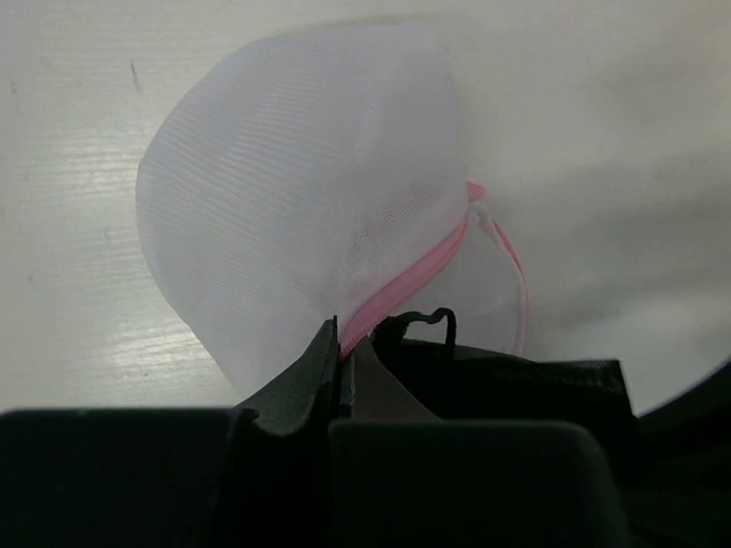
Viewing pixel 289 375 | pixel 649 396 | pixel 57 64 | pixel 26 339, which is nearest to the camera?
pixel 289 375

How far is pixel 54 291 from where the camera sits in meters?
0.266

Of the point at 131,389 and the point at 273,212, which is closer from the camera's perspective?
the point at 273,212

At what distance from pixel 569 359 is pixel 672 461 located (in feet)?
0.621

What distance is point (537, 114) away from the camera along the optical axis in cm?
29.3

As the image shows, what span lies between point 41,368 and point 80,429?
11.87 inches

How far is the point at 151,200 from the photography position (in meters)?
0.263

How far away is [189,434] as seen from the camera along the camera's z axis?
33 mm

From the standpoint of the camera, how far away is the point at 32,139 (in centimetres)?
25.0

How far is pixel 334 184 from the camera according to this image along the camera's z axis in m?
0.254

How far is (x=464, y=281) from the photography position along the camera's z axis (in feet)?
0.986

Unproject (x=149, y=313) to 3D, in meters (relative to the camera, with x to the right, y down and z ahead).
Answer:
(-0.134, 0.023, 0.277)

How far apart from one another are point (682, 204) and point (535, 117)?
0.133 m

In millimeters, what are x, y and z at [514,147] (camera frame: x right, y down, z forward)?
(100, -86, 295)

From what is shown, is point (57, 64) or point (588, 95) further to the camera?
point (588, 95)

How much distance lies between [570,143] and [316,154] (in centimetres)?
17.4

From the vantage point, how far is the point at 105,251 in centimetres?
26.6

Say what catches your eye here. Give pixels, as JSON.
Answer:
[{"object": "laundry bag", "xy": [297, 194]}]
